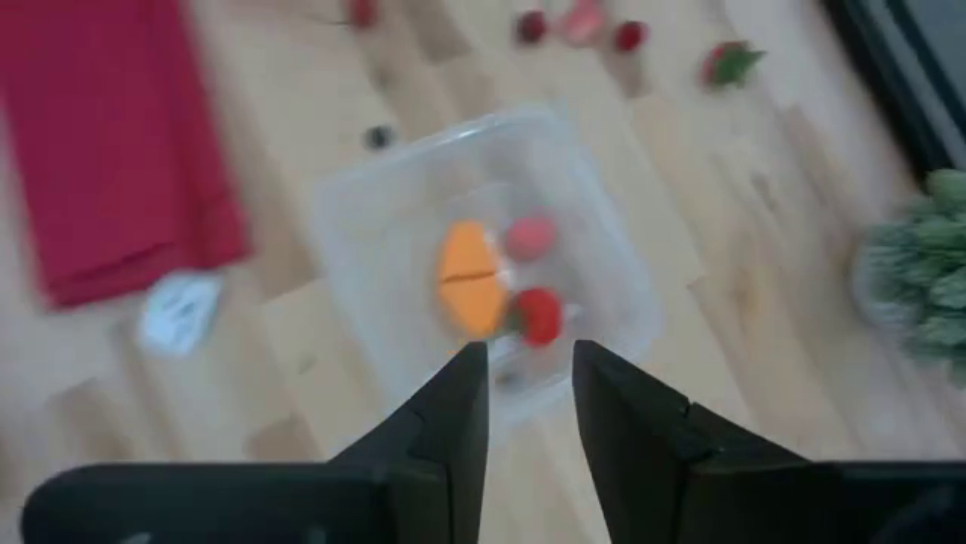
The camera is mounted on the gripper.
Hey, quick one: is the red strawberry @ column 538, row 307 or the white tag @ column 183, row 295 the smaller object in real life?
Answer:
the red strawberry
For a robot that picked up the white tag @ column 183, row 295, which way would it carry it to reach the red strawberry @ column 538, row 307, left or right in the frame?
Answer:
right
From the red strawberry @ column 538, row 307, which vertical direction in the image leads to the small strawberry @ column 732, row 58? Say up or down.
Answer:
up
